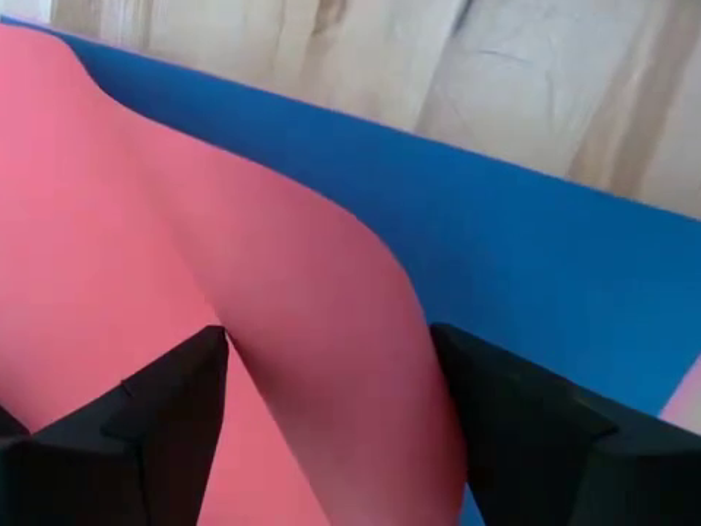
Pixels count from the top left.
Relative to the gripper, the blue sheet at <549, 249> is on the right.
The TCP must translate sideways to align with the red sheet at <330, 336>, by 1 mm to the left.
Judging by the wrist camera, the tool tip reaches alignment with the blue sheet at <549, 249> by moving up.
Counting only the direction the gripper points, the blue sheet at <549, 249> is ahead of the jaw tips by 29 mm.
